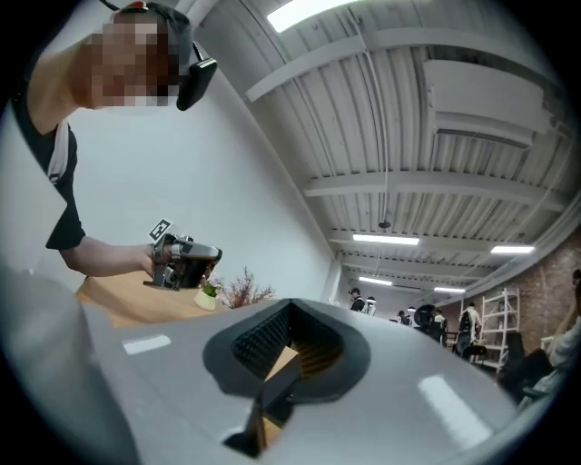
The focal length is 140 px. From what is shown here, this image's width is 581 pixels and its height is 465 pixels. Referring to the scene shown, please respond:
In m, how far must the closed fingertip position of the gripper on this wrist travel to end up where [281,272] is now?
2.201

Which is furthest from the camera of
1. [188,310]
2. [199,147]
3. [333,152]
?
[333,152]

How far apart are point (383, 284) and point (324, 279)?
2602 millimetres

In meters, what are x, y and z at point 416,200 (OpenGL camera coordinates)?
(2.121, 0.540, -1.862)

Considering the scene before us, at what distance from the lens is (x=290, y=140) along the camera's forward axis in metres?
1.919

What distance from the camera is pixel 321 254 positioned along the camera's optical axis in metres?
3.575

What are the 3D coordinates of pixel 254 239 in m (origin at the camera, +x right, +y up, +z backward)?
(-0.488, -0.099, -1.694)

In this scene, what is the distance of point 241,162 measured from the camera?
1.427 m

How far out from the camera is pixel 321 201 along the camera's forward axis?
290.2cm

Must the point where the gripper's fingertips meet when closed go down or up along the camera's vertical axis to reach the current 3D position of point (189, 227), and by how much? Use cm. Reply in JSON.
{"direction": "up", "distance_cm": 8.9}

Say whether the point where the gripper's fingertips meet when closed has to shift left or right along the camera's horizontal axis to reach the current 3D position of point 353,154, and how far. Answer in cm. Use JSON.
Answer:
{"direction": "right", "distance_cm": 89.0}

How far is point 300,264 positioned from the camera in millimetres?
2694

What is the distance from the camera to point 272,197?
6.261ft

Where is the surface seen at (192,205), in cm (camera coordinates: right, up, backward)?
(-89.7, 22.9, -104.3)

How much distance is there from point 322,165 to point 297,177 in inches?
18.62

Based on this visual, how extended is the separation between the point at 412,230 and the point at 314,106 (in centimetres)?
306.8

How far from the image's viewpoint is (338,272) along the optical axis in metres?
4.151

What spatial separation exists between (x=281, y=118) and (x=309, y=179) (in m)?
1.168

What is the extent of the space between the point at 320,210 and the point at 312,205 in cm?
36.1

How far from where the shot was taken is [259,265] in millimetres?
1780

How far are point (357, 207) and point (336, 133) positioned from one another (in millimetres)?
1556

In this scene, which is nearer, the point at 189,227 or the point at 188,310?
the point at 188,310

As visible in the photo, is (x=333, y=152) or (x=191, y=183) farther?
(x=333, y=152)

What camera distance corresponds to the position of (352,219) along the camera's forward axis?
3025mm

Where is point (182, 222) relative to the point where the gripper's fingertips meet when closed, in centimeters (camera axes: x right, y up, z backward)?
(-94.5, 12.7, -87.7)

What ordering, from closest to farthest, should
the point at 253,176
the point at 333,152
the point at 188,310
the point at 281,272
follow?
the point at 188,310 < the point at 253,176 < the point at 333,152 < the point at 281,272

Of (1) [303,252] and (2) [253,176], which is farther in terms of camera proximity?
(1) [303,252]
